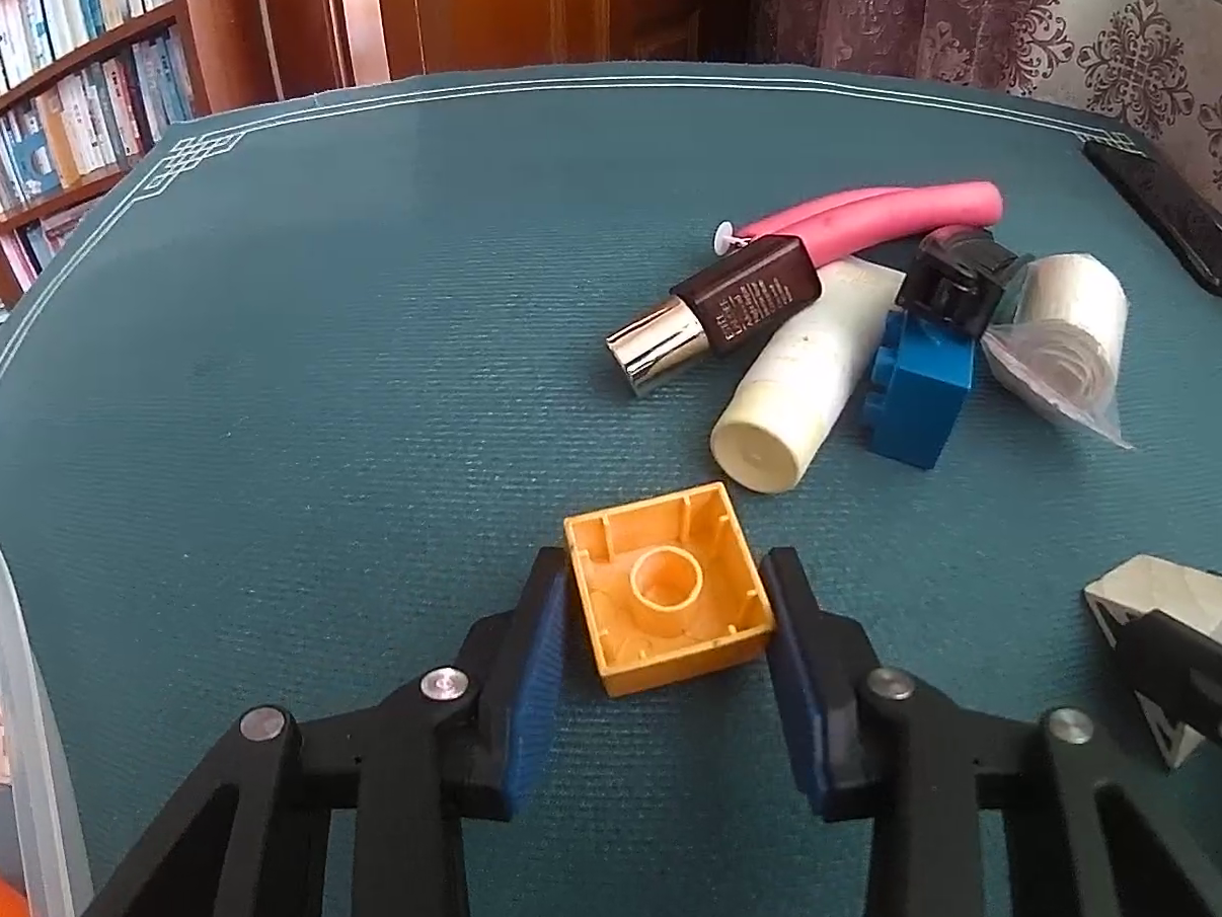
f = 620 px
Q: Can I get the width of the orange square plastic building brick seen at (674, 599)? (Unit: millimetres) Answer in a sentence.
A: The true width of the orange square plastic building brick seen at (674, 599) is 34 millimetres.
